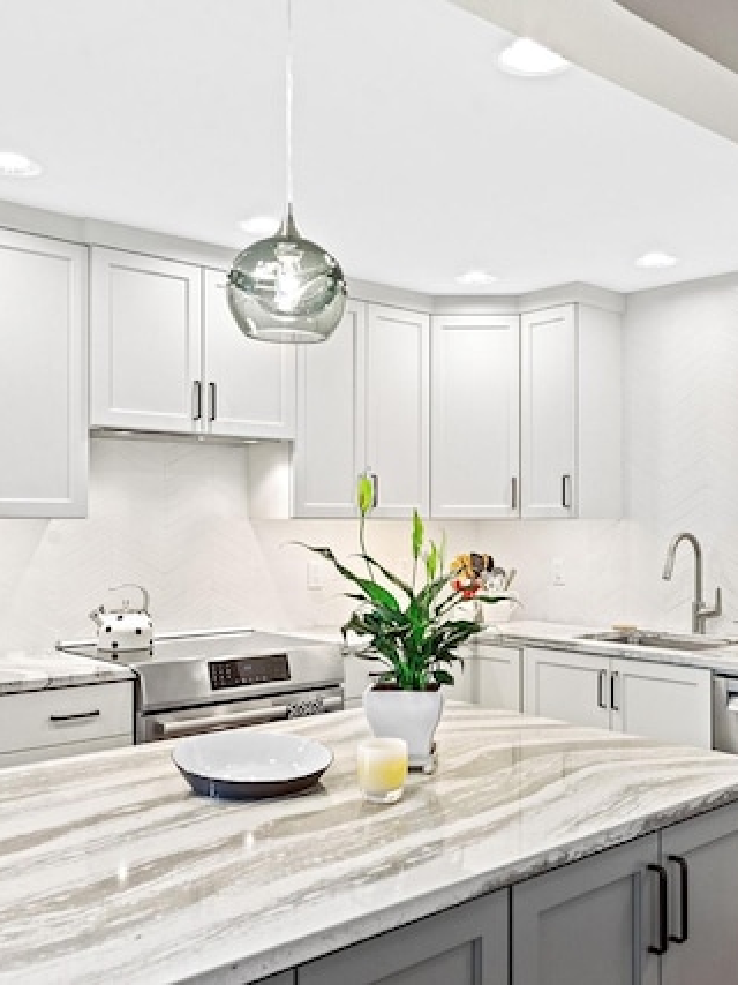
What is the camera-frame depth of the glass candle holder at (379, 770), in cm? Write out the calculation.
Opposite edges: (382, 737), (382, 803)
Actual size across the view ≈ 11.9 cm
Apparent size = 803 - 737 = 66 px
Focal length ≈ 1000 px
Distance = focal length × actual size / apparent size = 1000 × 11.9 / 66 = 180.3 cm
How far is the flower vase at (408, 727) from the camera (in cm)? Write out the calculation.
Opposite edges: (411, 689), (412, 770)
Actual size across the view ≈ 16.1 cm
Apparent size = √((412 - 411)² + (770 - 689)²) = 81 px
Distance = focal length × actual size / apparent size = 1000 × 16.1 / 81 = 198.8 cm
